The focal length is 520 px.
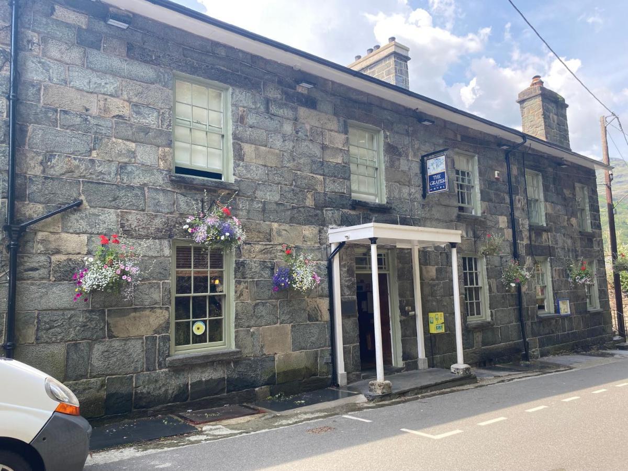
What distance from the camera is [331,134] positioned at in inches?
424

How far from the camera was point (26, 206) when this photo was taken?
22.9 feet

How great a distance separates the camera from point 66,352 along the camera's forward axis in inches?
276

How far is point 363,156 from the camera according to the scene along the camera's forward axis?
38.0ft

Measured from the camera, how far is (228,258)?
8.95 metres

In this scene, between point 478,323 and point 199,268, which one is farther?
point 478,323

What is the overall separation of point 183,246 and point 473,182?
8786 millimetres

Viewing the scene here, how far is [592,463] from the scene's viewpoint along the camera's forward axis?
5207 millimetres

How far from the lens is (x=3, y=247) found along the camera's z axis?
674 centimetres

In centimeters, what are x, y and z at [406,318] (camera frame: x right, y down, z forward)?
(211, 188, 1169)

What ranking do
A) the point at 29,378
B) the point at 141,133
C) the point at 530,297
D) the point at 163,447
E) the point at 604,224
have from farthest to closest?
the point at 604,224
the point at 530,297
the point at 141,133
the point at 163,447
the point at 29,378

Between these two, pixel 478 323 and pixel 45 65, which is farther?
pixel 478 323

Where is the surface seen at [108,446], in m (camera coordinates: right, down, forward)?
(-2.48, 2.54, 6.21)

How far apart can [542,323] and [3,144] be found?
569 inches

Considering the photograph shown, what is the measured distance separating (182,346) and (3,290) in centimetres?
272

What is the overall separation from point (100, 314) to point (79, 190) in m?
1.80

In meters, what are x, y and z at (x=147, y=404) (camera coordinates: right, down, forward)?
(-2.46, 2.49, 7.60)

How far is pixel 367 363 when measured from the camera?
38.7 ft

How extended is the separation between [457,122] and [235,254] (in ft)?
25.5

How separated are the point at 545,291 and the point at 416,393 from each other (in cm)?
862

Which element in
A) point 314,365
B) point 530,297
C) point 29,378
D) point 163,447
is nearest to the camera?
point 29,378

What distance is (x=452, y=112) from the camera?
13.0 meters
